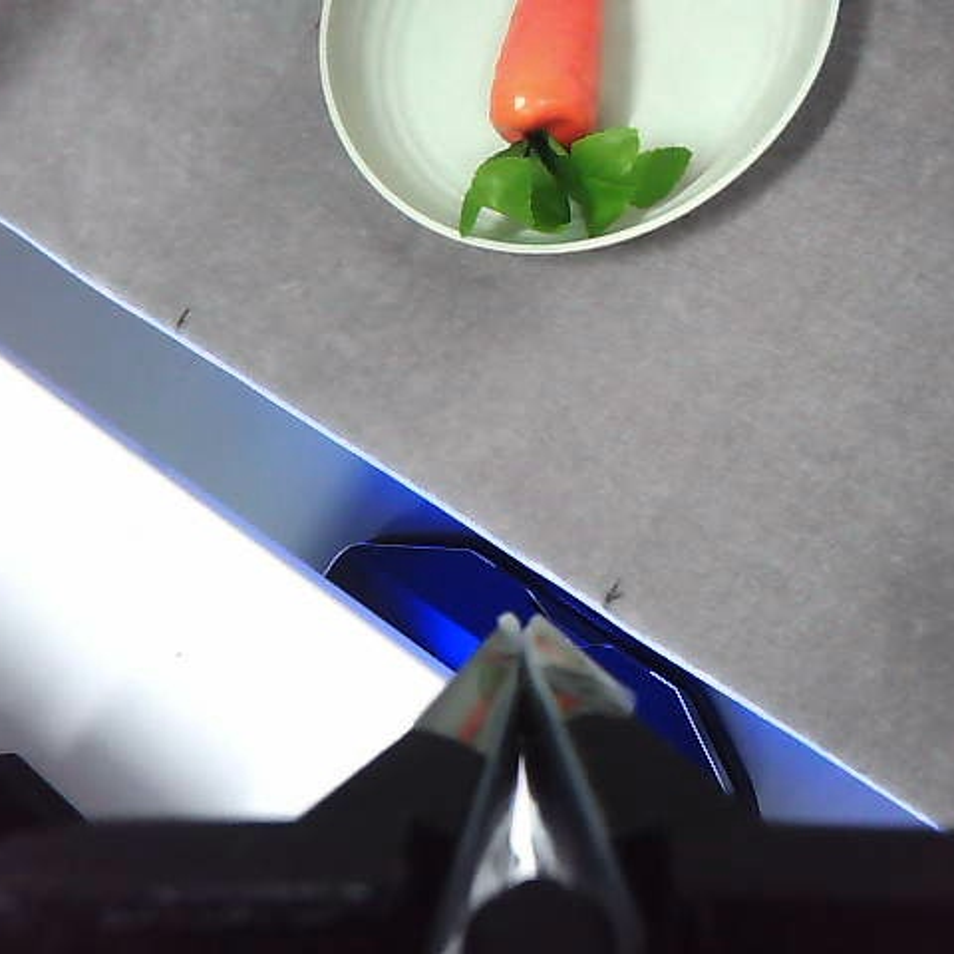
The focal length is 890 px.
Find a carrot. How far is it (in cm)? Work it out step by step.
Position in the image: (545, 88)
Edges: (496, 69), (600, 74)
Span in pixels = √((600 − 496)² + (74 − 69)²) = 104 px
True span ≈ 3.8 cm
Distance from the camera = focal length × true span ÷ span in pixels = 890 × 3.8 ÷ 104 = 32.5 cm
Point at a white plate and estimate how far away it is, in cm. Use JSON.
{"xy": [710, 74], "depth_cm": 34.6}
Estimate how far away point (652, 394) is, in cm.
33.4
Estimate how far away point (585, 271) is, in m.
0.348
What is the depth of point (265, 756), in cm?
34.5
